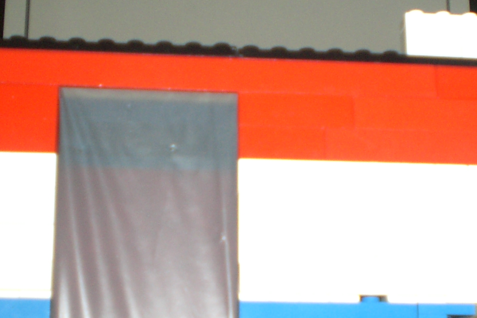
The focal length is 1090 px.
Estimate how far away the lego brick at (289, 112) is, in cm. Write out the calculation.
Edges: (238, 109), (353, 111)
Real size ≈ 3.2 cm
Size in the image = √((353 - 238)² + (111 - 109)²) = 115 px
Depth = focal length · real size / size in the image = 1090 · 3.2 / 115 = 30.3 cm
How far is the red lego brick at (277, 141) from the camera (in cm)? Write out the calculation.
Edges: (238, 142), (325, 142)
Real size ≈ 2.4 cm
Size in the image = 325 - 238 = 87 px
Depth = focal length · real size / size in the image = 1090 · 2.4 / 87 = 30.1 cm
